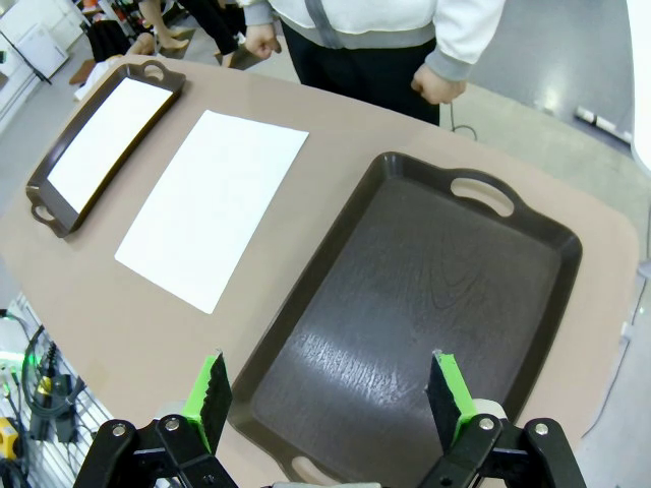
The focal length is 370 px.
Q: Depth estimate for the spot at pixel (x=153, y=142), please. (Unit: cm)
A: Approx. 59.5 centimetres
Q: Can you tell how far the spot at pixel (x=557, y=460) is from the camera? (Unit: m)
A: Approx. 0.072 metres
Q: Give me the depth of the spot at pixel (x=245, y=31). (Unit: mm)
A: Approx. 2004 millimetres
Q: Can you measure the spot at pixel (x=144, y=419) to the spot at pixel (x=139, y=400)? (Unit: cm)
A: Approx. 2.8 centimetres
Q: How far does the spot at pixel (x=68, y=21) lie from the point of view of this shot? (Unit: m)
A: Approx. 2.786 metres
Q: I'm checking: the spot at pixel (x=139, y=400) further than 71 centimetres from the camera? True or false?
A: False
